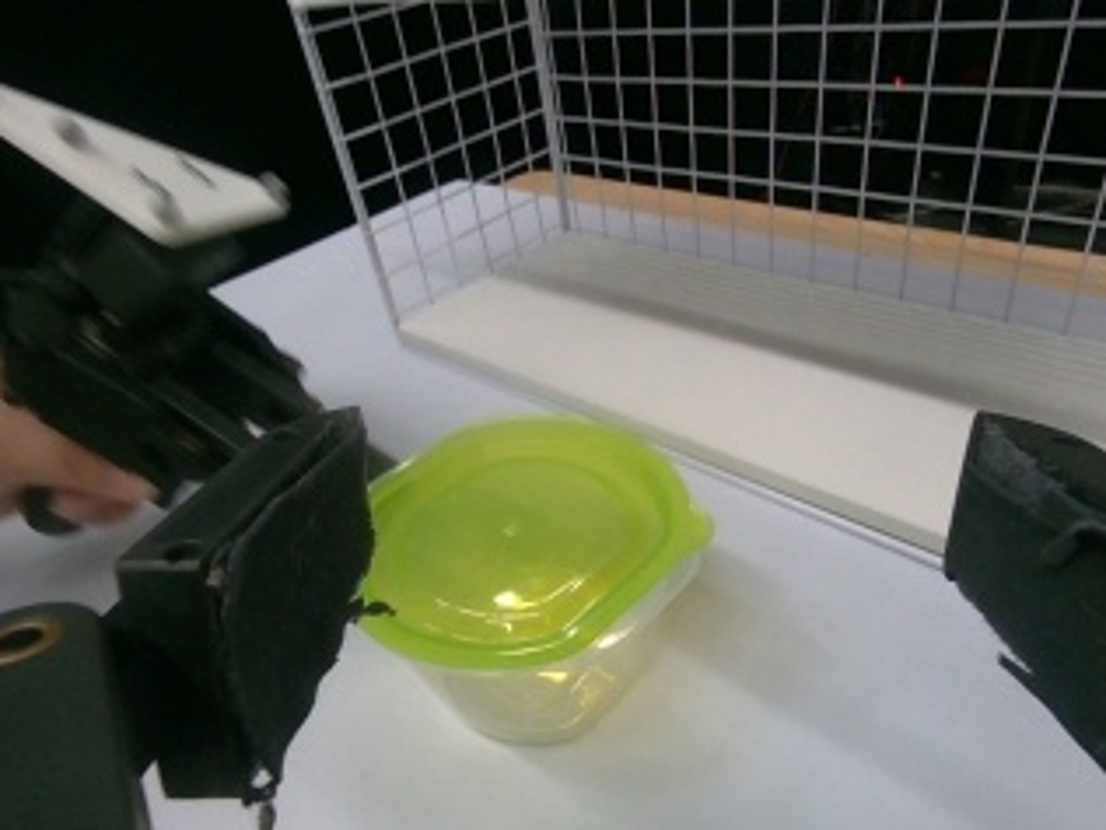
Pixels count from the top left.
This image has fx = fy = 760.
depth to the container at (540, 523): 23 centimetres.
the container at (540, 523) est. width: 10 centimetres.
